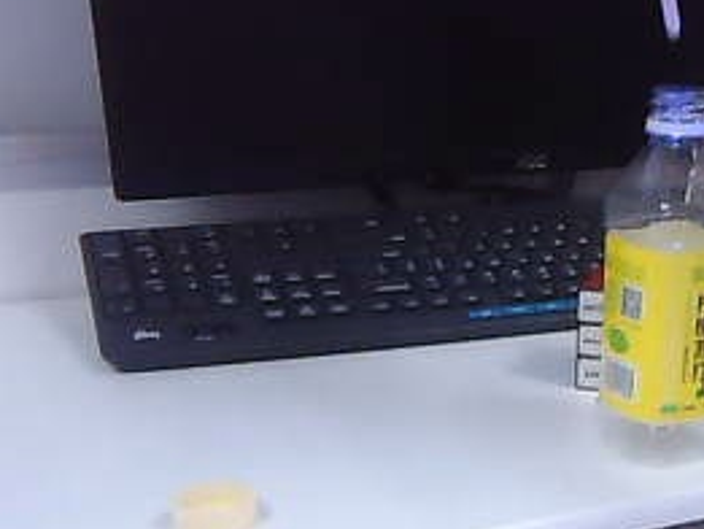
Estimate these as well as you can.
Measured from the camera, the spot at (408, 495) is 551 millimeters away.
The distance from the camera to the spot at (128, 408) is 671 millimeters.
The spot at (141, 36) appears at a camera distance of 789 millimeters.
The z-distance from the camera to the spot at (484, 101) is 852 millimeters.
